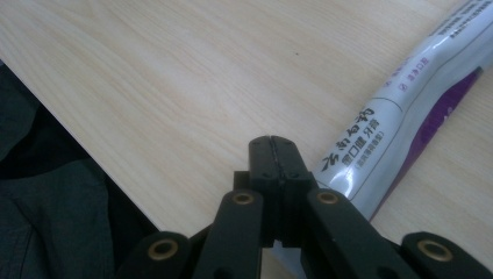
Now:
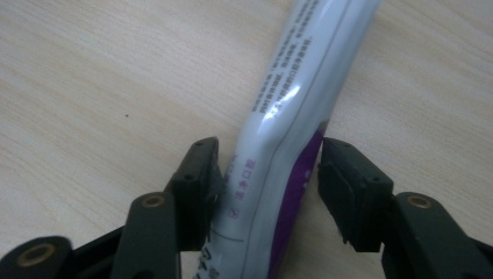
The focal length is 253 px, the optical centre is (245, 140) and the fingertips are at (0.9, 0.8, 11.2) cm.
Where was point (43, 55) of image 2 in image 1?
[240, 9]
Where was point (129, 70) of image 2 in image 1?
[302, 25]
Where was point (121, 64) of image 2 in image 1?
[297, 21]
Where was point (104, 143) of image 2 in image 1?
[275, 69]
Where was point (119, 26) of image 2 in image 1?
out of view
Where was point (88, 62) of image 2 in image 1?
[272, 17]
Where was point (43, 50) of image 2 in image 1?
[241, 6]
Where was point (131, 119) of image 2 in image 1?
[300, 56]
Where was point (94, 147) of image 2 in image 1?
[267, 70]
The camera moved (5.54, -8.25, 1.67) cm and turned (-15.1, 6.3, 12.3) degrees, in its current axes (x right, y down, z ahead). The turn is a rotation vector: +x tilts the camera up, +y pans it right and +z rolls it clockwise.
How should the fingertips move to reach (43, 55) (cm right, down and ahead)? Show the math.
Same point in image 1: (240, 9)
Lens distortion: small
With the camera's turn undone = (240, 9) rotated by (15.1, -6.3, -12.3) degrees = (166, -86)
Shift in y = -86 − 55 = -141 px
Pixels from centre = -86 − 140 = -226 px
Depth = (focal length × move down − pixels from centre × move ahead) / shift = (253 × (-8.25) − (-226) × 1.67) / (-141) = (-2087.25 − (-377.42)) / (-141) = -1709.83 / (-141) = 12.1 cm
Right of the camera = (x − centre x) × depth / focal length = (43 − 245) × 12.1 / 253 = -9.7 cm
Down from the camera = (y − centre y) × depth / focal length = (55 − 140) × 12.1 / 253 = -4.1 cm
Offset = (right, down, depth) − fingertips = (-9.7, -4.1, 12.1) − (0.9, 0.8, 11.2) = (-10.6, -4.9, 0.9) cm
If I closed now, would that point be between the fingertips? no
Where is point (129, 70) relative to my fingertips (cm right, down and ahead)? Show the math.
Same point in image 1: (302, 25)
Lens distortion: small
With the camera's turn undone = (302, 25) rotated by (15.1, -6.3, -12.3) degrees = (243, -75)
Shift in y = -75 − 70 = -145 px
Pixels from centre = -75 − 140 = -215 px
Depth = (focal length × move down − pixels from centre × move ahead) / shift = (253 × (-8.25) − (-215) × 1.67) / (-145) = (-2087.25 − (-359.05)) / (-145) = -1728.2 / (-145) = 11.9 cm
Right of the camera = (x − centre x) × depth / focal length = (129 − 245) × 11.9 / 253 = -5.5 cm
Down from the camera = (y − centre y) × depth / focal length = (70 − 140) × 11.9 / 253 = -3.3 cm
Offset = (right, down, depth) − fingertips = (-5.5, -3.3, 11.9) − (0.9, 0.8, 11.2) = (-6.4, -4.1, 0.7) cm
If I closed now, would that point be between the fingertips? no
